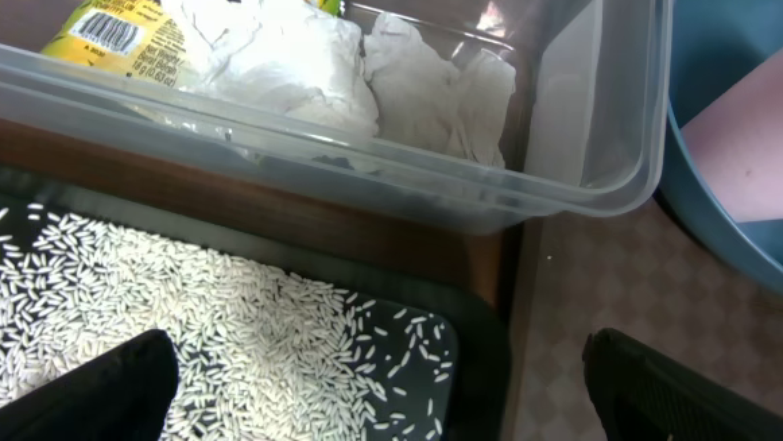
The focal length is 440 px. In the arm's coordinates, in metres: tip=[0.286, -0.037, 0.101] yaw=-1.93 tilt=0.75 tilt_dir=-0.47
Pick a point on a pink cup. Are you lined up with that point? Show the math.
Pink cup: pixel (745, 135)
Going straight down, the gripper lands at: (351, 340)
Error right in the picture ~ 0.155 m
Error up in the picture ~ 0.082 m
Picture right, in the arm's axes = (cos(yaw), sin(yaw)) = (cos(-1.93), sin(-1.93)) = (-0.352, -0.936)
Picture up, in the arm's axes = (-sin(yaw), cos(yaw)) = (0.936, -0.352)
Move = error right * picture right + error up * picture up = 0.155 * (-0.352, -0.936) + 0.082 * (0.936, -0.352) = (0.022, -0.174) m
Goal = tip + move = (0.286, -0.037) + (0.022, -0.174) = (0.308, -0.211) m
Length of the move = sqrt(0.022**2 + (-0.174)**2) = 0.175 m
Lined up (within 0.02 m)? 0.175 >= 0.02, so no
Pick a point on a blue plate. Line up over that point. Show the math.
Blue plate: pixel (740, 10)
Going straight down, the gripper lands at: (351, 340)
Error right in the picture ~ 0.222 m
Error up in the picture ~ 0.186 m
Picture right, in the arm's axes = (cos(yaw), sin(yaw)) = (cos(-1.93), sin(-1.93)) = (-0.352, -0.936)
Picture up, in the arm's axes = (-sin(yaw), cos(yaw)) = (0.936, -0.352)
Move = error right * picture right + error up * picture up = 0.222 * (-0.352, -0.936) + 0.186 * (0.936, -0.352) = (0.096, -0.273) m
Goal = tip + move = (0.286, -0.037) + (0.096, -0.273) = (0.382, -0.310) m
Length of the move = sqrt(0.096**2 + (-0.273)**2) = 0.289 m
Lined up already (within 0.02 m)? 0.289 >= 0.02, so no
